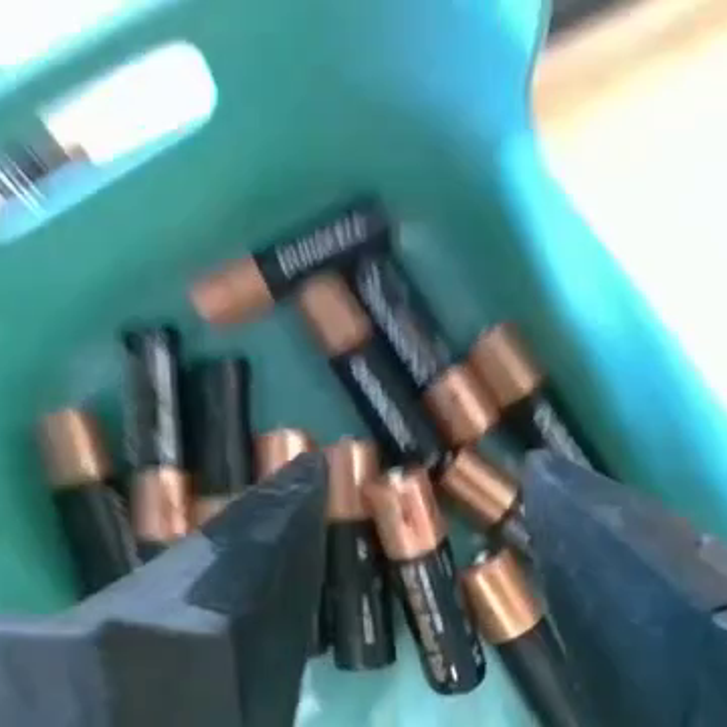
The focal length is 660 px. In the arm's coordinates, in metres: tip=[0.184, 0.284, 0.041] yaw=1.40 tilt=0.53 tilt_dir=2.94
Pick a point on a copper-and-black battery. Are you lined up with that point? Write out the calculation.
Copper-and-black battery: at (396, 495)
Going straight down, the gripper lands at: (421, 484)
Error right in the picture ≈ -0.005 m
Error up in the picture ≈ -0.002 m
Picture right, in the arm's axes = (cos(yaw), sin(yaw)) = (cos(1.40), sin(1.40)) = (0.170, 0.985)
Picture up, in the arm's axes = (-sin(yaw), cos(yaw)) = (-0.985, 0.170)
Move = error right · picture right + error up · picture up = -0.005 · (0.170, 0.985) + (-0.002) · (-0.985, 0.170) = (0.001, -0.005) m
New position = tip + move = (0.184, 0.284) + (0.001, -0.005) = (0.185, 0.279) m
Distance to move = √(0.001² + (-0.005)²) = 0.005 m
Lined up (within 0.02 m)? 0.005 < 0.02, so yes
